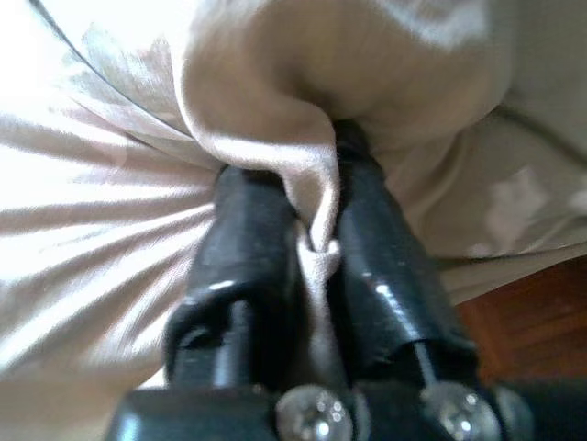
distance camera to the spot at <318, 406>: 2.2 in
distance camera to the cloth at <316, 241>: 2.3 in
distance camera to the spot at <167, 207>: 3.5 in
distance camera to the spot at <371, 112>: 2.9 in
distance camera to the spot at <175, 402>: 2.2 in
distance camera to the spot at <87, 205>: 3.5 in
